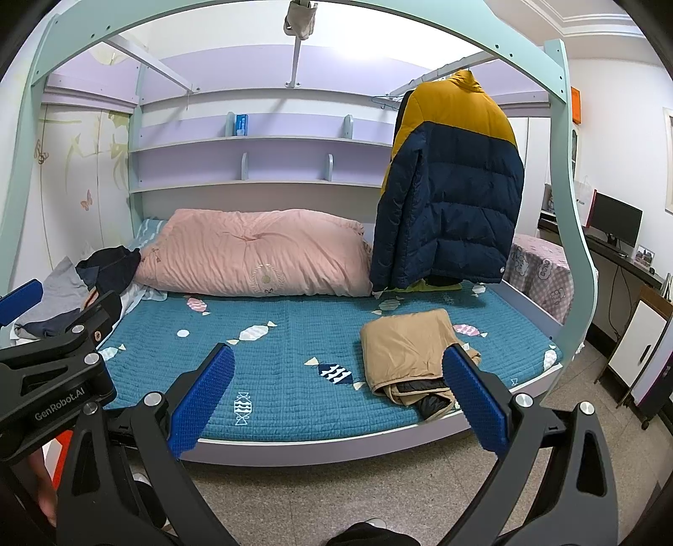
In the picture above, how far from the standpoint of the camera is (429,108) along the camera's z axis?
0.64 m

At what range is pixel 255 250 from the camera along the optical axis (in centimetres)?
91.4

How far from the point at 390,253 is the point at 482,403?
29.73 inches

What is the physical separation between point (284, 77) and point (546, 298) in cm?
172.1

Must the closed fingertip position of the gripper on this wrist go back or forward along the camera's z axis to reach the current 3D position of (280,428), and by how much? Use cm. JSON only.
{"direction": "forward", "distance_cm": 35.1}

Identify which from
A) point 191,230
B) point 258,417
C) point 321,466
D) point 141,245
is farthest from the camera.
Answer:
point 141,245

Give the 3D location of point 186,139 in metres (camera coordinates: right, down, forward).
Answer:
(-0.869, -0.771, 1.156)

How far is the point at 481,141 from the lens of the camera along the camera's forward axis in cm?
70.2

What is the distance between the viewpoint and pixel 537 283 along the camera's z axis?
2.875 ft

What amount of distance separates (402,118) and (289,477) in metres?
1.25

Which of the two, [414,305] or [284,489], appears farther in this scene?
[414,305]

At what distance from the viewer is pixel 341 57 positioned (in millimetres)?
1117

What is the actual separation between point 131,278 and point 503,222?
1.41 metres

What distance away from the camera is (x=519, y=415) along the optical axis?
60 mm

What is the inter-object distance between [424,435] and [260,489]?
58.4cm

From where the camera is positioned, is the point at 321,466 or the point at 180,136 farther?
the point at 180,136

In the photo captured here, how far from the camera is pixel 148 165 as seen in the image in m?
1.15

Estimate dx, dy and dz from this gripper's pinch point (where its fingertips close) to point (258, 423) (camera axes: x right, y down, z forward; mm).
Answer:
(-173, 292, 350)

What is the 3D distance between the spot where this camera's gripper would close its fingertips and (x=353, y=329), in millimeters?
723

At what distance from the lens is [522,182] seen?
28.63 inches

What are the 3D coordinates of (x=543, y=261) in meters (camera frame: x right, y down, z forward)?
(0.881, -0.051, 0.846)

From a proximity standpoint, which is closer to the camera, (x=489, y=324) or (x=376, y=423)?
(x=376, y=423)

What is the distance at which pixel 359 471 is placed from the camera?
2.379 feet

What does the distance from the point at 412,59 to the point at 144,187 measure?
1.84m

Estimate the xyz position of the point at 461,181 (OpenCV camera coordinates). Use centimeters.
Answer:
(41.8, -30.9, 75.9)

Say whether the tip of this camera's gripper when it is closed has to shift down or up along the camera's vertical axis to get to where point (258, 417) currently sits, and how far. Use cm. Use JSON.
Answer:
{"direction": "down", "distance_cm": 28.5}

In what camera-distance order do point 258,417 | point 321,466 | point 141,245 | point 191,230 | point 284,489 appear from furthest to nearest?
point 141,245, point 191,230, point 321,466, point 284,489, point 258,417
